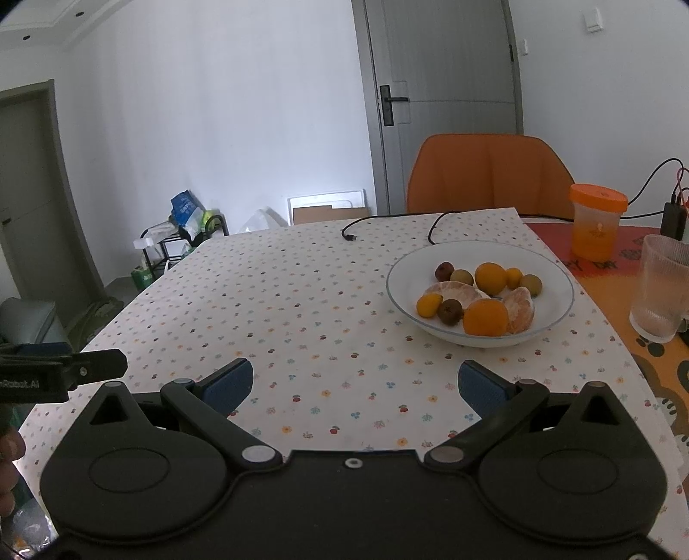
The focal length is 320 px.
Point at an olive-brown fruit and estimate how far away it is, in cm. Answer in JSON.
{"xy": [451, 312], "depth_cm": 30.5}
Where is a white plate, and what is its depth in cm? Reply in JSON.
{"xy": [412, 273], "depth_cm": 37.8}
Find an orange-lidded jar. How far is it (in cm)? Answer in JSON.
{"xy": [599, 206], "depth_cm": 35.6}
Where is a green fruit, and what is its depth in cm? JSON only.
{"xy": [532, 282], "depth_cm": 32.6}
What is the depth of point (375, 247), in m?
0.523
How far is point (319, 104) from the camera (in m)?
1.581
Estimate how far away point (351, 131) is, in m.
1.645
